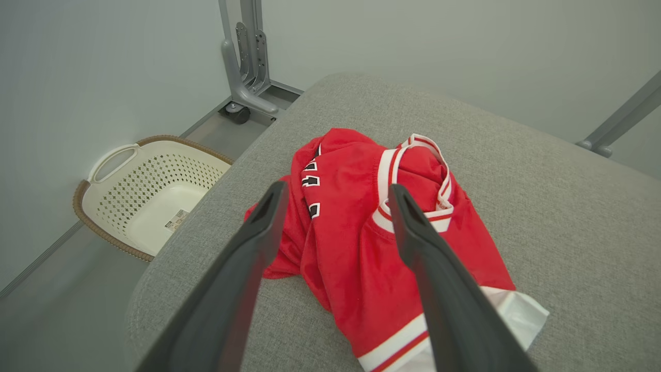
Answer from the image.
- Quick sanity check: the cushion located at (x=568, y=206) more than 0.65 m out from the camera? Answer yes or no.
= No.
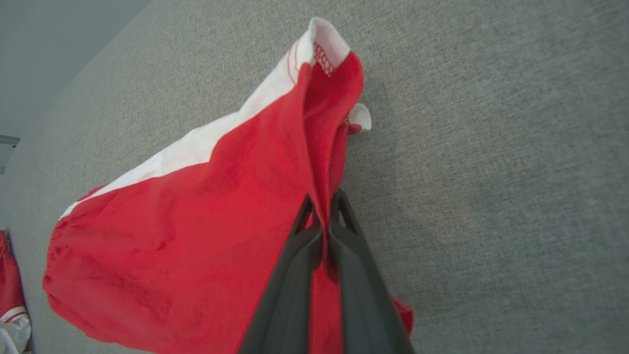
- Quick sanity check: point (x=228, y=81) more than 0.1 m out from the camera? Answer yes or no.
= Yes.
